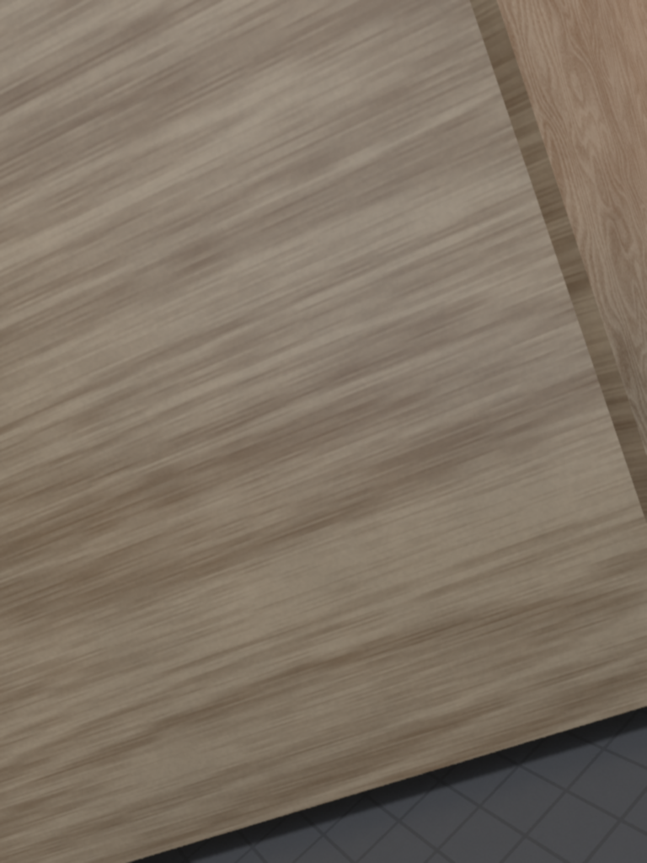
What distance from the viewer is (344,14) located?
9.0 cm

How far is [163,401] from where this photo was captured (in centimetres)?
10.6

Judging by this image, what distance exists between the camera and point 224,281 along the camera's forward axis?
3.97 inches

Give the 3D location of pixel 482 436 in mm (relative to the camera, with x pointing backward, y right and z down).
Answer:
(-105, 23, 1)

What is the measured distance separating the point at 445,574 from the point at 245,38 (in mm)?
79

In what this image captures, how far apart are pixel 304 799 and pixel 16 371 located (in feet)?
0.278

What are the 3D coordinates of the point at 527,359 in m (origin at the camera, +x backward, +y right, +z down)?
(-0.101, 0.028, -0.010)

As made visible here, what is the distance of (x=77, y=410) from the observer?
0.108m

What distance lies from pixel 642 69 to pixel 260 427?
0.166 m

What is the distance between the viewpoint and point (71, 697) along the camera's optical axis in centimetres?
12.2

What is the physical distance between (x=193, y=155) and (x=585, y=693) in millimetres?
99

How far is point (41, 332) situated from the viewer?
10.4 cm

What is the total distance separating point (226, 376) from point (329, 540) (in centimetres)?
2.9

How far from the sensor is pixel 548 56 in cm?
11.7

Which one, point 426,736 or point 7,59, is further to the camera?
point 426,736

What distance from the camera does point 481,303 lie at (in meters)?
0.099

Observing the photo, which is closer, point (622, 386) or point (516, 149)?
point (516, 149)

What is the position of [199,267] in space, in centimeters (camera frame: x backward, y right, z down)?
(-10.0, -1.7, -2.2)

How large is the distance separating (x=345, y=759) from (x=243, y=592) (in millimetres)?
35

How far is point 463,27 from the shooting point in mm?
90
